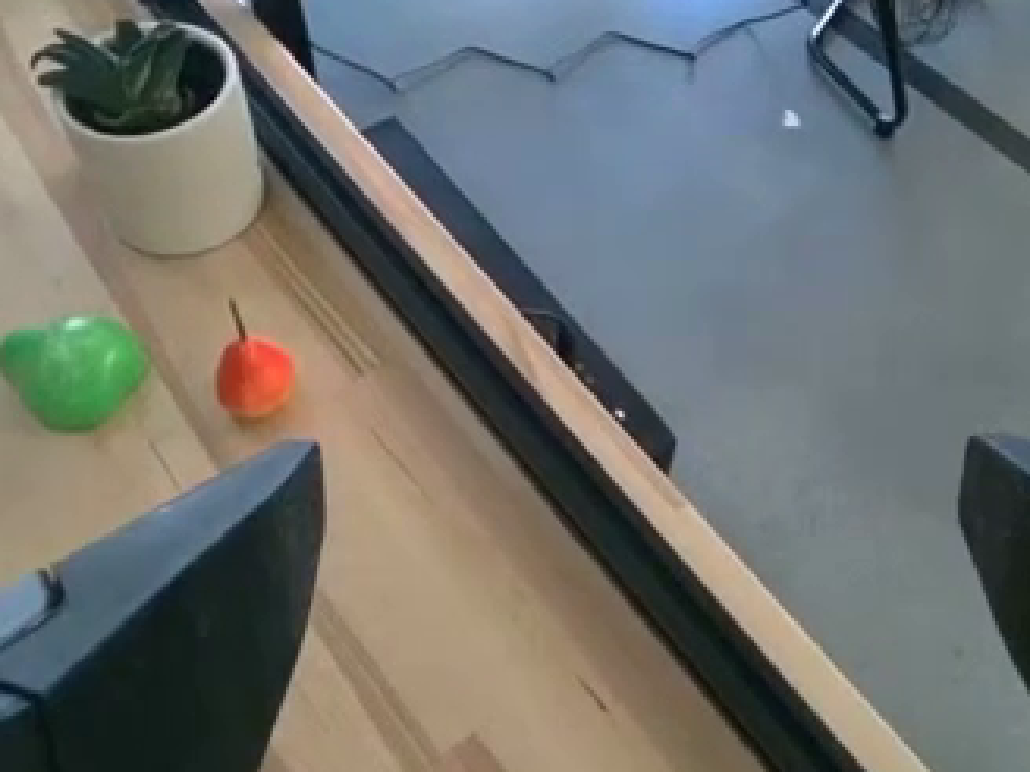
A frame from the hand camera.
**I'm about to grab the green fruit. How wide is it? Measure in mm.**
Roughly 46 millimetres.

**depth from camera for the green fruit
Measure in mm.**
Approximately 402 millimetres.

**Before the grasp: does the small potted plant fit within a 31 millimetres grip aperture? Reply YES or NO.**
NO

